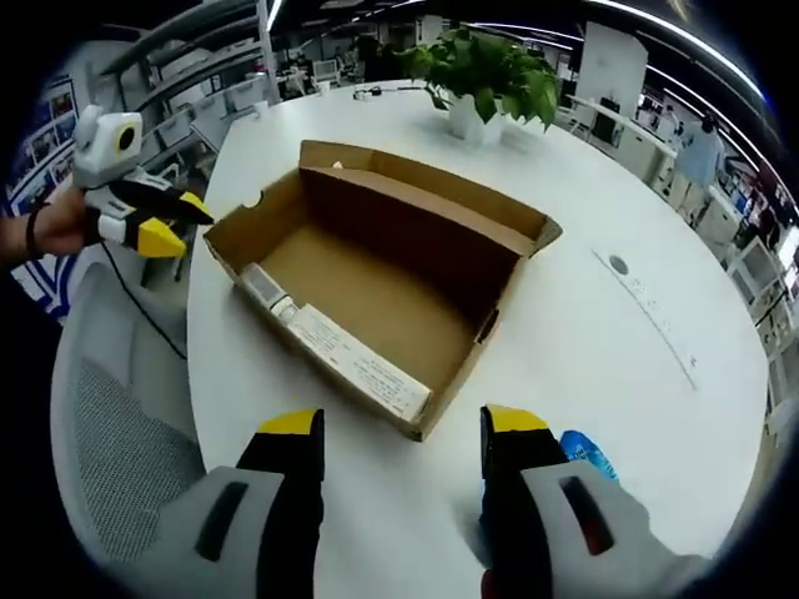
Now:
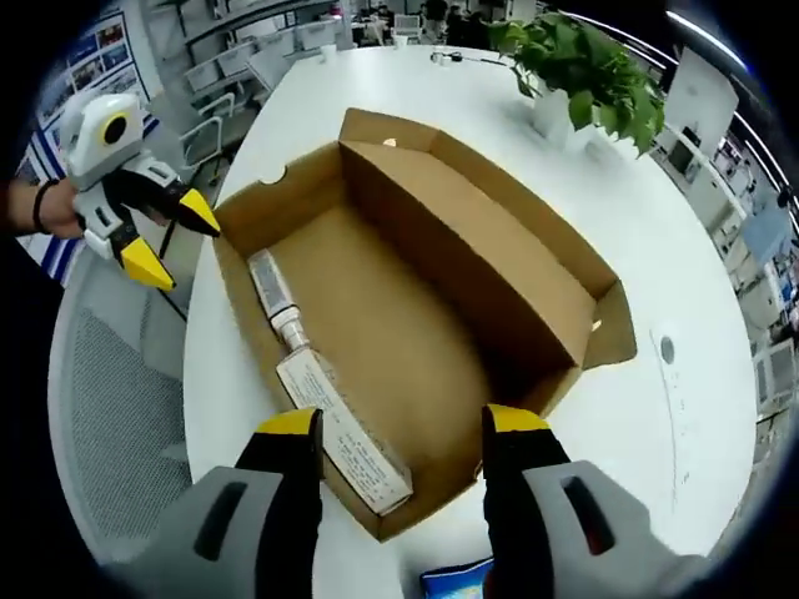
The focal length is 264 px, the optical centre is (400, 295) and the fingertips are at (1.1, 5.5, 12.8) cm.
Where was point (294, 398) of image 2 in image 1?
[308, 344]
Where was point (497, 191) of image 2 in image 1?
[433, 186]
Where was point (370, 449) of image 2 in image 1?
[382, 363]
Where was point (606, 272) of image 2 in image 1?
[536, 215]
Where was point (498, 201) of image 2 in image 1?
[435, 192]
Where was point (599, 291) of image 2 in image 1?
[535, 232]
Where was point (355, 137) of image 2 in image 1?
[310, 164]
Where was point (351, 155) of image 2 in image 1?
[312, 175]
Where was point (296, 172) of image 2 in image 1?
[270, 195]
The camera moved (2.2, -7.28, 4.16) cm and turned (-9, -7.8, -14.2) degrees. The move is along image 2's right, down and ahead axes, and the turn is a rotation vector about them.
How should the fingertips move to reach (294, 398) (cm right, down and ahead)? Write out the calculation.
Same point in image 1: (308, 344)
Lens distortion: too large to triangulate
Depth ≈ 14.6 cm
Right of the camera ≈ -6.7 cm
Down from the camera ≈ 6.5 cm
From the fingertips = (right, down, depth) - fingertips = (-6.7, 6.5, 14.6) - (1.1, 5.5, 12.8) = (-7.8, 1.0, 1.8) cm
Would closing now pinch that exact spot? no
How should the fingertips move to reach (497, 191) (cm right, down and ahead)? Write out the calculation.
Same point in image 1: (433, 186)
Lens distortion: small
Without the rotation = (433, 186) rotated by (9, 7.8, 14.2) degrees = (509, 147)
Shift in y = 147 - 191 = -44 px
Pixels from centre = 147 - 295 = -148 px
Depth = (focal length * move down - pixels from centre * move ahead) / shift = (264 * (-7.28) - (-148) * 4.16) / (-44) = (-1921.92 - (-615.68)) / (-44) = -1306.24 / (-44) = 29.7 cm
Right of the camera ≈ 12.2 cm
Down from the camera ≈ -13.0 cm
From the fingertips = (right, down, depth) - fingertips = (12.2, -13.0, 29.7) - (1.1, 5.5, 12.8) = (11.1, -18.5, 16.9) cm
Would closing now pinch that exact spot? no
